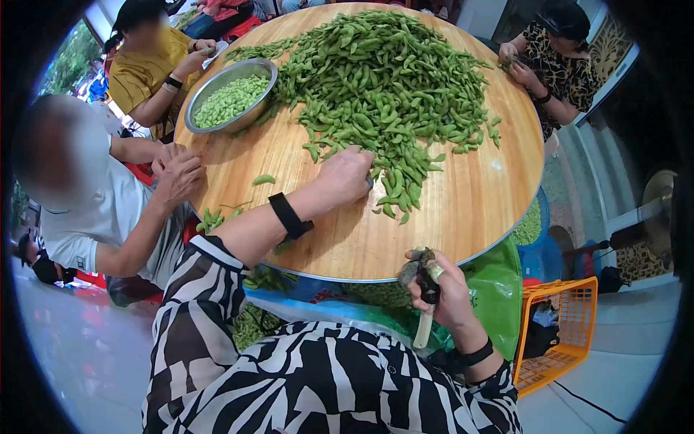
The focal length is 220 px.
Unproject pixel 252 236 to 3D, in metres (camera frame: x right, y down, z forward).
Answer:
(-0.121, 0.013, 0.258)

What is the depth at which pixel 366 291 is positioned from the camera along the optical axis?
52.6 cm

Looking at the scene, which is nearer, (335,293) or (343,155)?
(343,155)

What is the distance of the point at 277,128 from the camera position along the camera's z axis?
0.436m

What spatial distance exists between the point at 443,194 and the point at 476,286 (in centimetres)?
27.3

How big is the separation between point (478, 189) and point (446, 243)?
0.141 m

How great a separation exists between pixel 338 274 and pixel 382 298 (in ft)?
0.652

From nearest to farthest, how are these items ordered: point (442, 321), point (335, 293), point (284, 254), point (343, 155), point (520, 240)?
point (442, 321), point (343, 155), point (284, 254), point (335, 293), point (520, 240)

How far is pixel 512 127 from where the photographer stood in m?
0.429

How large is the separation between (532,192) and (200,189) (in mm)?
760

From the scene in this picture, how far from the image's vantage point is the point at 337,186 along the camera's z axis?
0.962ft

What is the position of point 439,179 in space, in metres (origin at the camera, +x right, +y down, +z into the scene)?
(0.175, -0.090, 0.399)

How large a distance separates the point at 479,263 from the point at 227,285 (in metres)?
0.555

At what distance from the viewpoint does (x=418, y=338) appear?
0.310 m

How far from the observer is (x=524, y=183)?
0.389 metres

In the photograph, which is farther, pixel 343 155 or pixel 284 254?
pixel 284 254

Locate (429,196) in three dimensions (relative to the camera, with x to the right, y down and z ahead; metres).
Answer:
(0.149, -0.055, 0.390)

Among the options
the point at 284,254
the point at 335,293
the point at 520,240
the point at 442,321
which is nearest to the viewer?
the point at 442,321

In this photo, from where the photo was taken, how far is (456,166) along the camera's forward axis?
405mm

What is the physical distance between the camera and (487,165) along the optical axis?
40.3 cm

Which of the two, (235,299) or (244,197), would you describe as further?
(244,197)

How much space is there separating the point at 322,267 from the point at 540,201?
1.033m

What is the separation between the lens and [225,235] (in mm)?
257
